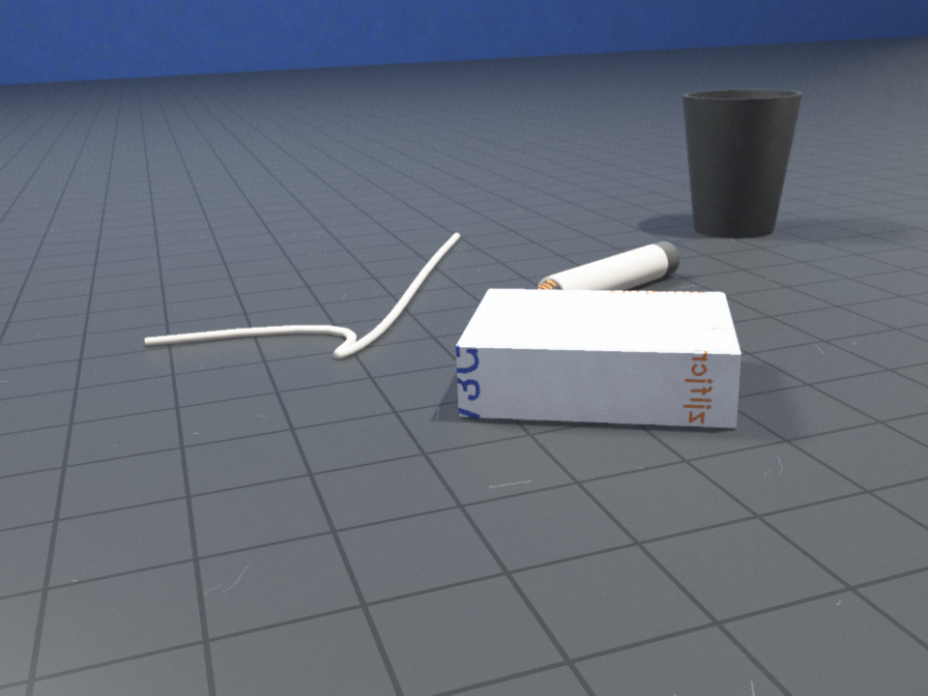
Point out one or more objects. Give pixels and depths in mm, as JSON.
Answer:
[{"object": "box", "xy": [600, 359], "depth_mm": 316}, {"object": "cup", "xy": [739, 158], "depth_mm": 555}]

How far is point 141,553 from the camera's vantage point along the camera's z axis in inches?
10.04

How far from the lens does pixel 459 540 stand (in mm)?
255

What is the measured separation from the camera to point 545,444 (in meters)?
0.310

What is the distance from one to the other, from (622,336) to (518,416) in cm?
4.6

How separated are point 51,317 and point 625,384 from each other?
12.09 inches

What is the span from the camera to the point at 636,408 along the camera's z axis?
319 mm

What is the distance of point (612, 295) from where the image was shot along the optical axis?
373 millimetres

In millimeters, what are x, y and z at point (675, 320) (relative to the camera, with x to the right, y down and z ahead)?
(77, -10, 340)

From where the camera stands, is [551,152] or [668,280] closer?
[668,280]

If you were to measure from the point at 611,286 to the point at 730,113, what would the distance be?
0.529 ft

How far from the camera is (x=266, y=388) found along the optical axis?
0.368 metres

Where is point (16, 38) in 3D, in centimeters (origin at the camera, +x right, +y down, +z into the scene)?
(-135.2, -93.7, 281.5)

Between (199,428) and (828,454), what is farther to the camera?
(199,428)

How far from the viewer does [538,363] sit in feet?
1.051

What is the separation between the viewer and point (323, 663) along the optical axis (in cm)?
20.8

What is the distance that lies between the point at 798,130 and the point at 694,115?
0.576m

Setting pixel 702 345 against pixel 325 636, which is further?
pixel 702 345
